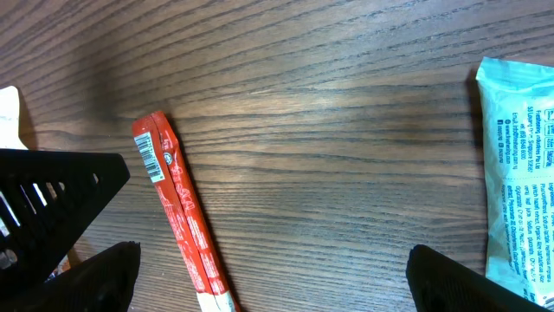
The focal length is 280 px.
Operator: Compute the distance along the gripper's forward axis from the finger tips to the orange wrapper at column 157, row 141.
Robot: 9.1 cm
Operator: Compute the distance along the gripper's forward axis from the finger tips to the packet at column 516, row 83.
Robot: 3.2 cm
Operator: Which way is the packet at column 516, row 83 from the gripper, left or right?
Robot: Right
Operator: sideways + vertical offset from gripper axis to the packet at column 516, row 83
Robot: Right by 8.8 cm, up by 5.3 cm
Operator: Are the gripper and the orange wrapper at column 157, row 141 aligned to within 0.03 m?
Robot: No
